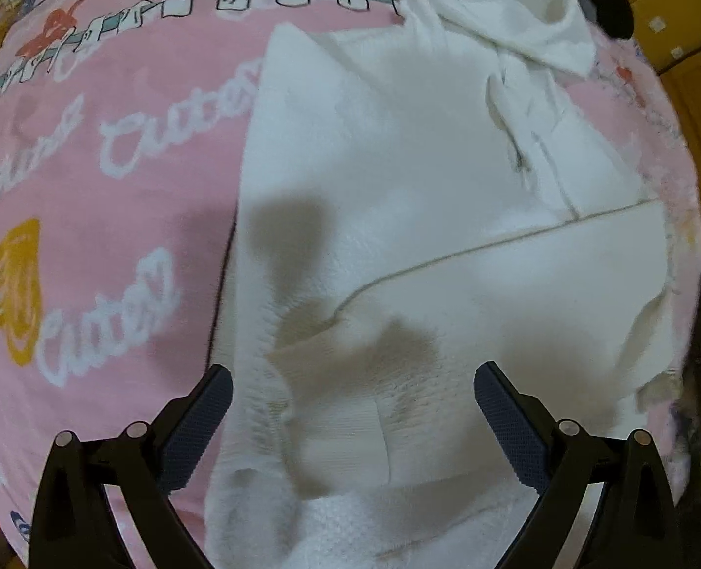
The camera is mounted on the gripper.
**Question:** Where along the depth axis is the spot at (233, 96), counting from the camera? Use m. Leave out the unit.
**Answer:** 0.176

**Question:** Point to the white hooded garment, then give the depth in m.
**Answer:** (402, 222), 0.186 meters

